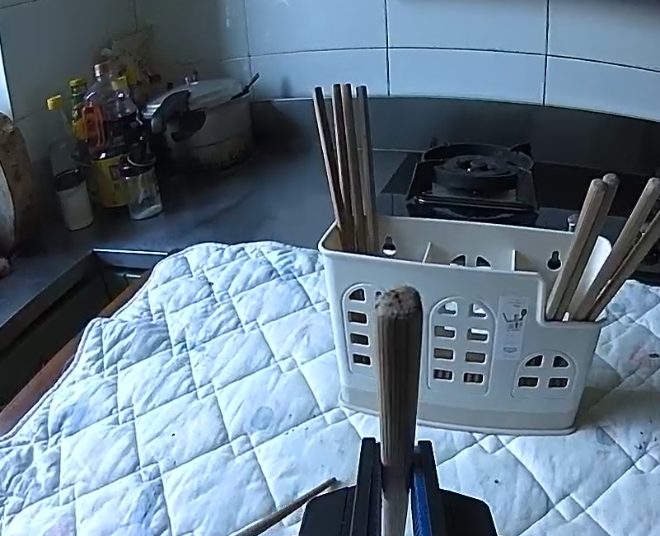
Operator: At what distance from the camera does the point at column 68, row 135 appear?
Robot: 0.953 m
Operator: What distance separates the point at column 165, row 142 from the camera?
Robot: 1.032 m
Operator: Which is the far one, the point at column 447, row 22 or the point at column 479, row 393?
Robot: The point at column 447, row 22
